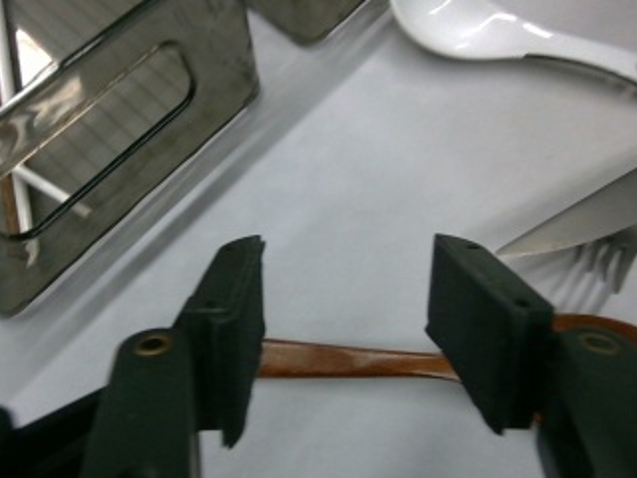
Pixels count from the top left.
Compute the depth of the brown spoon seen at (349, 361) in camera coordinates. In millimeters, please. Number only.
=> 159
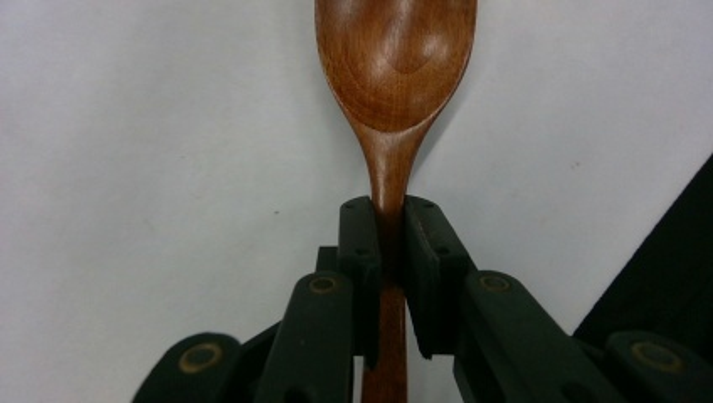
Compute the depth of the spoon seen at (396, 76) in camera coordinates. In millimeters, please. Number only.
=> 89
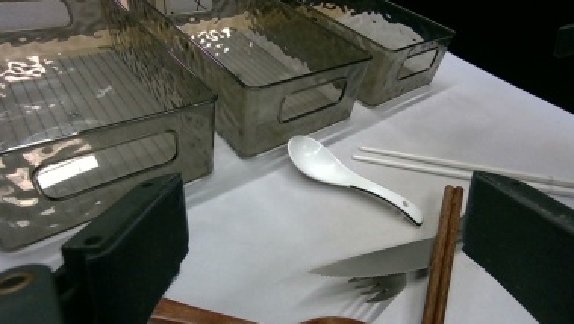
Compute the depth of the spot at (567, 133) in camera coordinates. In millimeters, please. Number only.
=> 437
